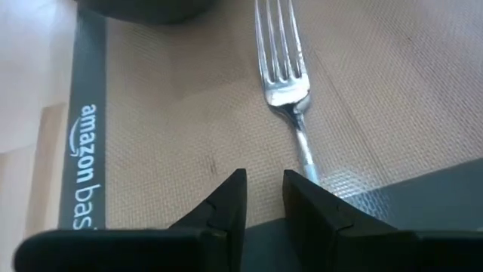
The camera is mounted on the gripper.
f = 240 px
Input: Mirror this picture across its horizontal midline: is the dark bowl at x=143, y=11 now right or left of centre?
Output: left
Input: Gust hitting the dark bowl at x=143, y=11 on its outward-facing side: would it move right or left in the photo?
Output: right
